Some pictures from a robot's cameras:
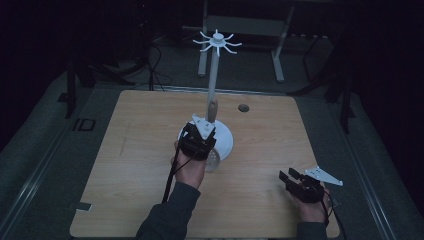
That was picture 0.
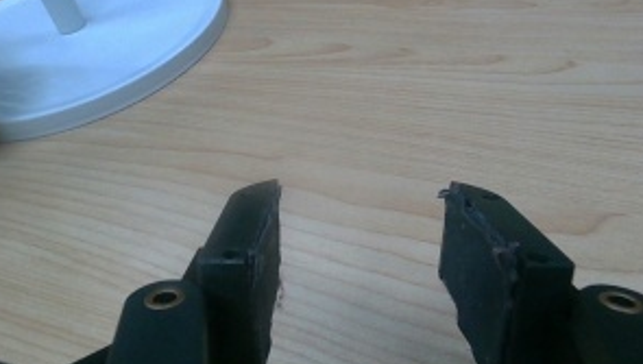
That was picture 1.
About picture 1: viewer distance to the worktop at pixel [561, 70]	24 centimeters
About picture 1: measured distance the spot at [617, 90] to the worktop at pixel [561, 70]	3 centimeters
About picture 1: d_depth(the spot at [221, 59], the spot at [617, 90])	7 centimeters
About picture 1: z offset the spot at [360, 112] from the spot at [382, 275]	6 centimeters
